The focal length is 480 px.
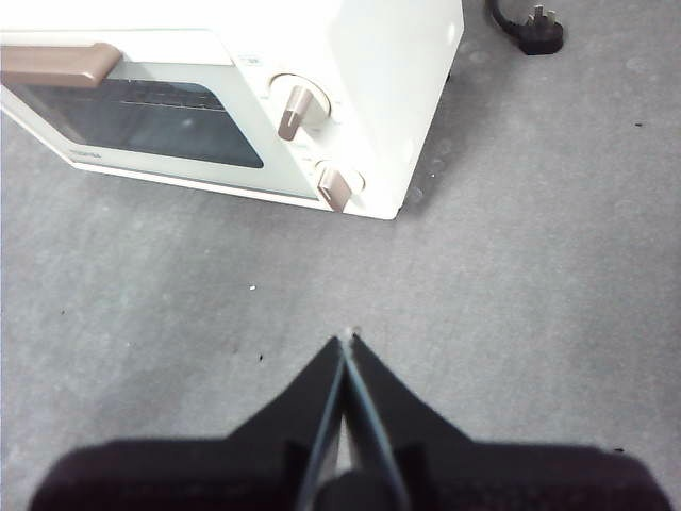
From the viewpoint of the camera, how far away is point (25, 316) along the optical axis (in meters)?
0.464

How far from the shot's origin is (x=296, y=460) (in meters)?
0.063

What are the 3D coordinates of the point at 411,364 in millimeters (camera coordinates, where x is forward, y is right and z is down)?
(339, 44, 78)

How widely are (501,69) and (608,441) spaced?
320 mm

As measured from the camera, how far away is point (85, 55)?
0.285 metres

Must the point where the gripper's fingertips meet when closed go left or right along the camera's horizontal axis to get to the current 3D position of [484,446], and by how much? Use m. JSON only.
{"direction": "right", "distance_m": 0.016}

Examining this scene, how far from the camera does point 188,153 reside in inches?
15.62

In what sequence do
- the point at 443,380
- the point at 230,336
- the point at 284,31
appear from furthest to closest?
the point at 230,336 > the point at 443,380 > the point at 284,31

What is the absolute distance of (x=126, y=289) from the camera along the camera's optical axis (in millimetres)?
445

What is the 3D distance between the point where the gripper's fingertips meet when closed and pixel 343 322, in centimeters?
23.7

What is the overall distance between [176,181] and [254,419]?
40.6 cm

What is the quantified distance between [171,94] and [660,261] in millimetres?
344

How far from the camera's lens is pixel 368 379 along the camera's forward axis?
0.101 meters

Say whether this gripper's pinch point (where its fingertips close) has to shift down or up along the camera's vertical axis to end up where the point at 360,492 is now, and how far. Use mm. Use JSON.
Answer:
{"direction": "down", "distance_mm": 24}

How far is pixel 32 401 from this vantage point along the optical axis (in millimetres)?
416

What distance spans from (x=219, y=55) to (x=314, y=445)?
23.5 centimetres

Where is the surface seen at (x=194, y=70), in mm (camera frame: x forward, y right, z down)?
(281, -90, -107)

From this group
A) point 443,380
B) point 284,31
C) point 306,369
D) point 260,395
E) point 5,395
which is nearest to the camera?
point 306,369

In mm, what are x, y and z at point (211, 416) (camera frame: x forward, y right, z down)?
(364, -104, 123)

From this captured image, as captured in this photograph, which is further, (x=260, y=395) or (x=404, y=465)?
(x=260, y=395)

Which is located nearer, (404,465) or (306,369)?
(404,465)

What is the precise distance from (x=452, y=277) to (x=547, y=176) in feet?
0.365

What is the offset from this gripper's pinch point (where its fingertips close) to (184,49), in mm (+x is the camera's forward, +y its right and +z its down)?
(131, -90, -138)

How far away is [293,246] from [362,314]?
0.092 m

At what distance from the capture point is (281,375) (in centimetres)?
36.3

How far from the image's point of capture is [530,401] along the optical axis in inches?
12.09

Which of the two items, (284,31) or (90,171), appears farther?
(90,171)
